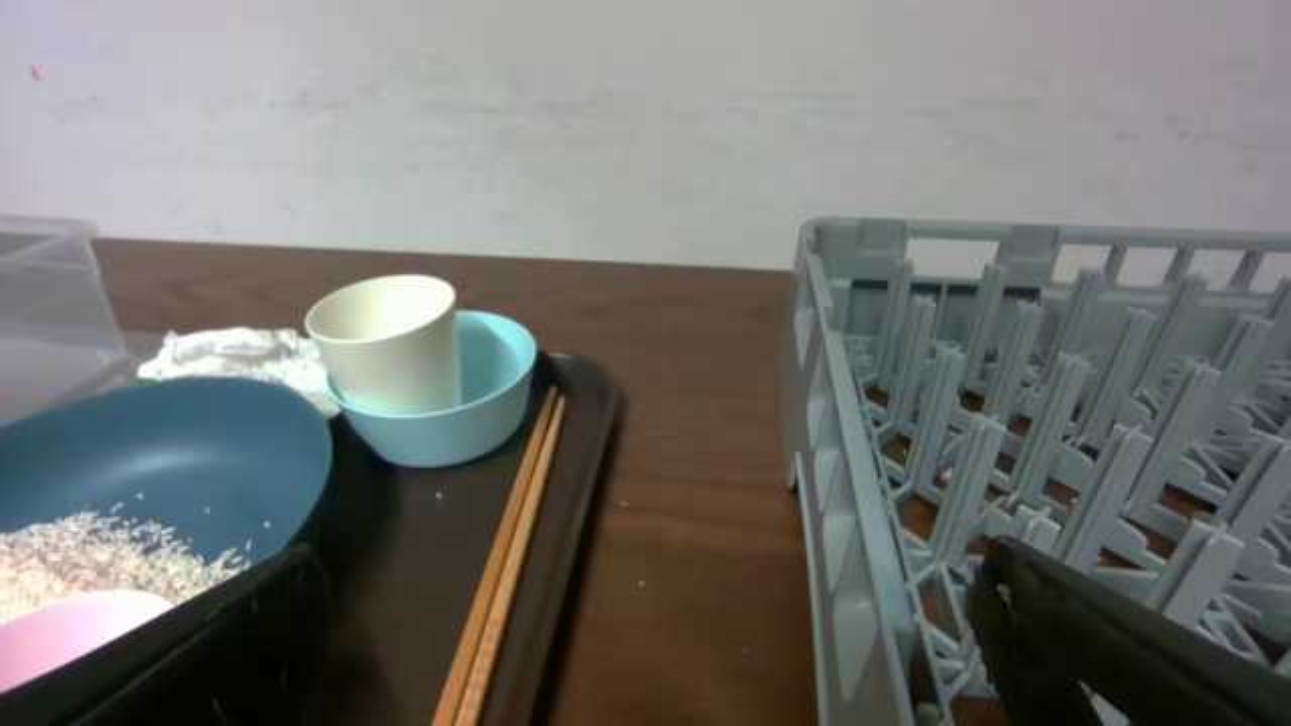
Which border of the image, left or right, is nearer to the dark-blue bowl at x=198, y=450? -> left
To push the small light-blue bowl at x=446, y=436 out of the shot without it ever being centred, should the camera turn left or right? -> right
